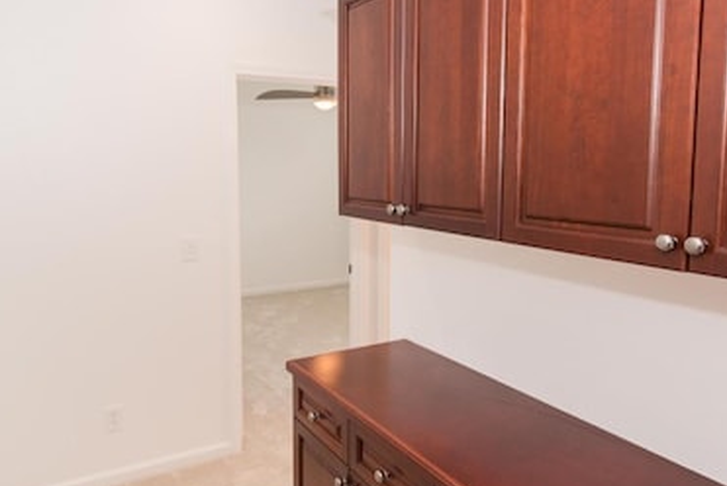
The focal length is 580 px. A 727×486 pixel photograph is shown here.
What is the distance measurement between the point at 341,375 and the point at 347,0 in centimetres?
134

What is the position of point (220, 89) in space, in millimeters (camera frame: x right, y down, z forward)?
(-780, -835, 3027)

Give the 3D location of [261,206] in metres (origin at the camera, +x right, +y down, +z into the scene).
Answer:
(-1.29, -0.46, 7.12)

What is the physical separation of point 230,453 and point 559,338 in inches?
88.2

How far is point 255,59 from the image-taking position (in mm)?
3123

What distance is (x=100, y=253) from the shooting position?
9.29 feet

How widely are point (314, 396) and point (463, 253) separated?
72 cm

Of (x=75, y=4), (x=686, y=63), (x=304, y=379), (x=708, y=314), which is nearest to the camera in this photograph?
(x=686, y=63)

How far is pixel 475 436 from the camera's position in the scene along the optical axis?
5.25 ft

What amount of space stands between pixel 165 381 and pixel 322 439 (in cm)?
148

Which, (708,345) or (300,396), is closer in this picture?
(708,345)

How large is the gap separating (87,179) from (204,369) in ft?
3.96

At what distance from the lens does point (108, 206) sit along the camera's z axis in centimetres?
282

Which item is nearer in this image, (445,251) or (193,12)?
(445,251)

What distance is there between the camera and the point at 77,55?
2.65m

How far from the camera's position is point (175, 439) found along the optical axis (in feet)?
10.3

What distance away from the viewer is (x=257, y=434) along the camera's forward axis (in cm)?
355

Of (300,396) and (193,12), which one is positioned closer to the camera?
(300,396)

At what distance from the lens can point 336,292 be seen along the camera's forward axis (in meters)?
7.38

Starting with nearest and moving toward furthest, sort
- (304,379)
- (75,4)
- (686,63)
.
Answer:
(686,63)
(304,379)
(75,4)

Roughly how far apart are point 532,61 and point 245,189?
19.4ft

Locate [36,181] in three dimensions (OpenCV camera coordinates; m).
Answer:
(-1.56, -0.30, 2.63)

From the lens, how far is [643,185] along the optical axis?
1.17 m
